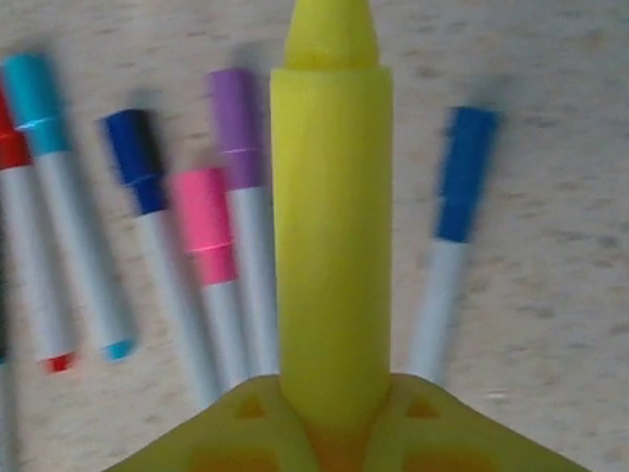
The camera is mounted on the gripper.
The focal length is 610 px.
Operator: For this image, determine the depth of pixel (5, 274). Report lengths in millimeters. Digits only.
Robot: 228
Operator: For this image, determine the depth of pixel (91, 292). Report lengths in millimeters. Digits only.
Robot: 206
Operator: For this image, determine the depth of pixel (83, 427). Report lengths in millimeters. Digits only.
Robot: 223
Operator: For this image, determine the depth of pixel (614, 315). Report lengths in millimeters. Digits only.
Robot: 156
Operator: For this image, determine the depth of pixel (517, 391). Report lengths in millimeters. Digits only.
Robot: 167
